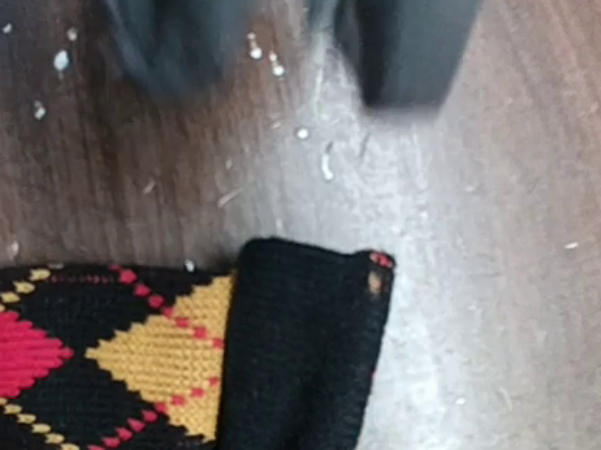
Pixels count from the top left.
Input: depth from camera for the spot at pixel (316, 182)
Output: It's 108 mm away.
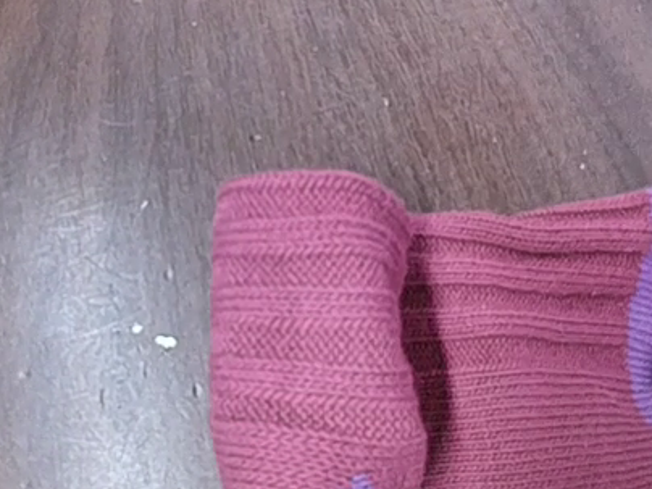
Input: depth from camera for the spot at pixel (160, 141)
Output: It's 125 mm away.
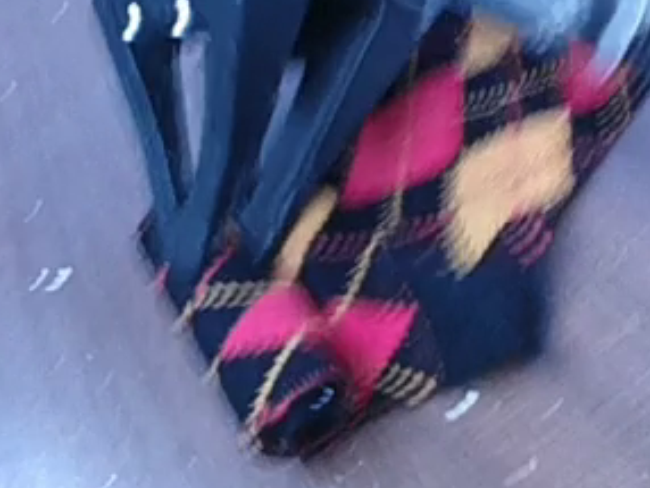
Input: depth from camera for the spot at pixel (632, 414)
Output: It's 169 mm away.
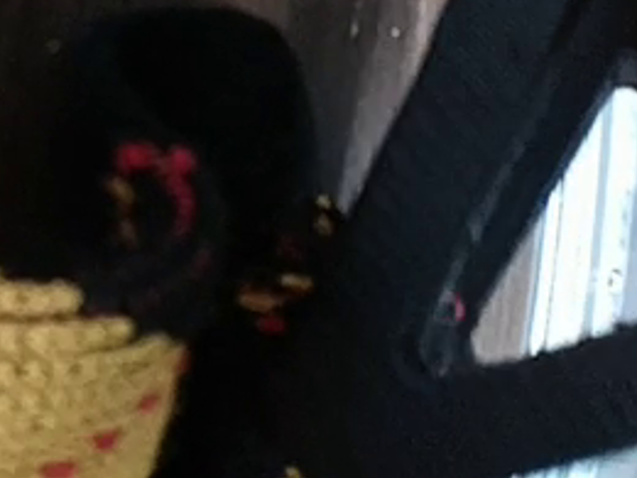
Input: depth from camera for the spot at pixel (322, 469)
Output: It's 71 mm away.
